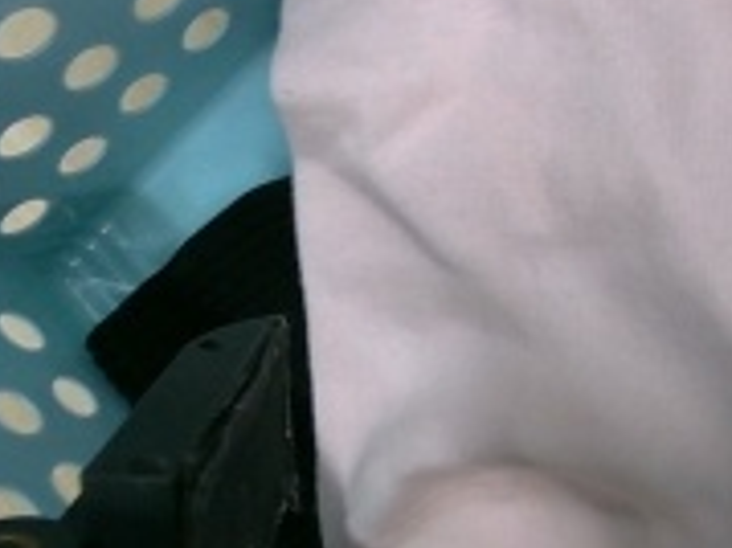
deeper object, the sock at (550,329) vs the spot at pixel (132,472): the sock at (550,329)
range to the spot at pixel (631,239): 12.1 centimetres
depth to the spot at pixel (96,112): 14.9 centimetres
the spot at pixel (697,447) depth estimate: 11.7 centimetres
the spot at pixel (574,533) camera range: 12.9 centimetres
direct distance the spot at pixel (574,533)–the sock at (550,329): 3.1 centimetres
